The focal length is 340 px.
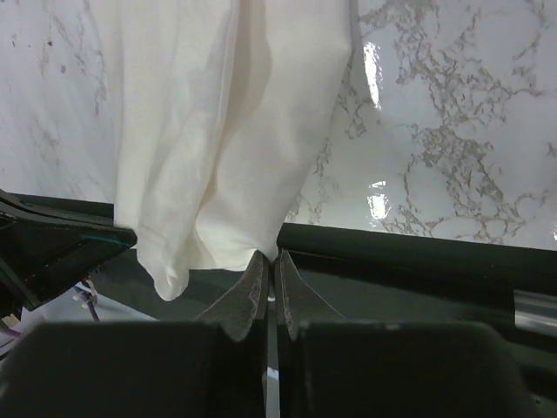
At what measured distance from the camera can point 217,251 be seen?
18.4 cm

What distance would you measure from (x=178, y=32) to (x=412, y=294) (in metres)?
0.209

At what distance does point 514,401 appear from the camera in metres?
0.029

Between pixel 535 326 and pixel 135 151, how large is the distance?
10.67 inches

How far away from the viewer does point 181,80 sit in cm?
20.4

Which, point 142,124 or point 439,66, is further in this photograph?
point 142,124

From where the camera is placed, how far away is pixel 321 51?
0.164 meters

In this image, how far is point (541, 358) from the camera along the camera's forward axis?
167mm

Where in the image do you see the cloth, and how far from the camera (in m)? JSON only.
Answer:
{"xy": [210, 131], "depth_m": 0.184}

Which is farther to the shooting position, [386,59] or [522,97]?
[386,59]

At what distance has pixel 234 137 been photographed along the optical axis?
187 millimetres

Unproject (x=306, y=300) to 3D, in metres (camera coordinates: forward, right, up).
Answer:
(0.089, 0.008, -0.024)

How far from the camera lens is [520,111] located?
0.139 m

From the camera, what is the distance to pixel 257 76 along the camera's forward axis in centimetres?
18.0

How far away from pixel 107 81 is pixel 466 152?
0.916 feet

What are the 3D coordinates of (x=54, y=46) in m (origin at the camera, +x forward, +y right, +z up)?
(0.316, -0.209, 0.153)

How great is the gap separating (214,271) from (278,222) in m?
0.159

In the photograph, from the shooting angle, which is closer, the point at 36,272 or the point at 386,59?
the point at 386,59
